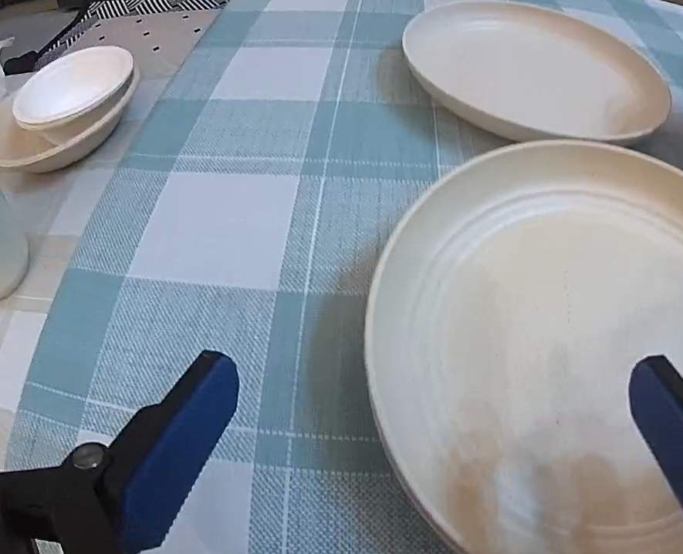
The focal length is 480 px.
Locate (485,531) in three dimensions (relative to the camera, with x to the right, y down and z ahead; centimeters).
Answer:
(4.9, 9.8, 15.4)

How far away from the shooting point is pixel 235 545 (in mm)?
170

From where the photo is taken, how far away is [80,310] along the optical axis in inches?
9.39

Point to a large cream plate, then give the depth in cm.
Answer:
(584,322), 20.7 cm

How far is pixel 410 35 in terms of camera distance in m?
0.359

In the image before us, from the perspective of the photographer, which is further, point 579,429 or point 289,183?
point 289,183

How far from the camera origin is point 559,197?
0.776ft

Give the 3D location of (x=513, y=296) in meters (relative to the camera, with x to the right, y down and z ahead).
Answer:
(0.082, 0.010, 0.216)

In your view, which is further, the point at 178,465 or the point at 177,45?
the point at 177,45

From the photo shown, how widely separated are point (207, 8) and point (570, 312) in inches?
80.42

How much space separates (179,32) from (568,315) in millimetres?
1862

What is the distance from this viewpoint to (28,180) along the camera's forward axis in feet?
1.500

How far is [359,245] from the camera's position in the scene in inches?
10.22

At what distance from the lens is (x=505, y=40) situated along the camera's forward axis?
392 mm

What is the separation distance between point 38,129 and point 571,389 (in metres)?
0.527

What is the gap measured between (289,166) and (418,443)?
0.195 m

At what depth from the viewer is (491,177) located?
0.748ft

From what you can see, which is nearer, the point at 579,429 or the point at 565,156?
the point at 579,429
